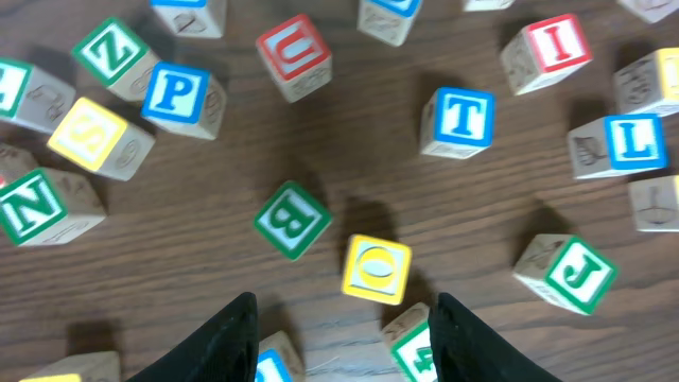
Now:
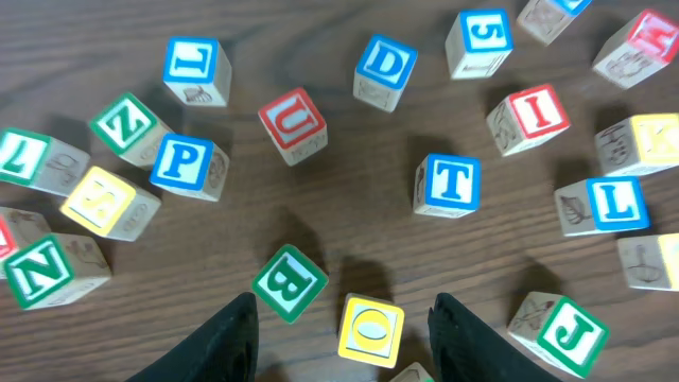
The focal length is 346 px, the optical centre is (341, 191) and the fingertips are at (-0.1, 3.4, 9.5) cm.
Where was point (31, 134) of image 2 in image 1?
[9, 61]
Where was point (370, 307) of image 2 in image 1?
[376, 244]
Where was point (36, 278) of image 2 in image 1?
[27, 214]
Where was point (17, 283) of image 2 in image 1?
[7, 219]
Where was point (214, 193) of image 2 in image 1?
[211, 129]
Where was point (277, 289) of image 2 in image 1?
[279, 226]
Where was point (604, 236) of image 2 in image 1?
[616, 178]
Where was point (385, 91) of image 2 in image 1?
[394, 20]
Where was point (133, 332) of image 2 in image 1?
[133, 272]
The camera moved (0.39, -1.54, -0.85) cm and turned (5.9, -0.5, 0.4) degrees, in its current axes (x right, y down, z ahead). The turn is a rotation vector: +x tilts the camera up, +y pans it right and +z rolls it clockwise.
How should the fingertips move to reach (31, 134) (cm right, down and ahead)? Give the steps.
Match in image 1: (9, 61)
Lens distortion: small
Without the rotation = (9, 61) rotated by (-5.9, 0.5, -0.4) degrees = (24, 103)
Parallax in y = 103 - 134 = -31 px
Pixels from centre = 103 - 191 = -88 px
Depth = (focal length * move down - pixels from centre * move ahead) / parallax = (346 * (-1.54) - (-88) * (-0.85)) / (-31) = (-532.84 - 74.8) / (-31) = -607.64 / (-31) = 19.6 cm
Right of the camera ~ -17.9 cm
Down from the camera ~ -3.3 cm
From the fingertips = (right, down, depth) - fingertips = (-17.9, -3.3, 19.6) - (-0.1, 3.4, 9.5) = (-17.8, -6.7, 10.1) cm
Would the fingertips close on that exact spot? no
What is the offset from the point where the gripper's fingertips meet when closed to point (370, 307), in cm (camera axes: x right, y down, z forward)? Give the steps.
Match in image 1: (376, 244)
Lens distortion: small
Without the rotation = (376, 244) rotated by (-5.9, 0.5, -0.4) degrees = (380, 281)
Parallax in y = 281 - 307 = -26 px
Pixels from centre = 281 - 191 = 90 px
Depth = (focal length * move down - pixels from centre * move ahead) / parallax = (346 * (-1.54) - 90 * (-0.85)) / (-26) = (-532.84 - (-76.5)) / (-26) = -456.34 / (-26) = 17.6 cm
Right of the camera = (x - centre x) * depth / focal length = (370 - 341) * 17.6 / 346 = 1.5 cm
Down from the camera = (y - centre y) * depth / focal length = (307 - 191) * 17.6 / 346 = 5.9 cm
From the fingertips = (right, down, depth) - fingertips = (1.5, 5.9, 17.6) - (-0.1, 3.4, 9.5) = (1.6, 2.5, 8.1) cm
Would the fingertips close on that exact spot? no
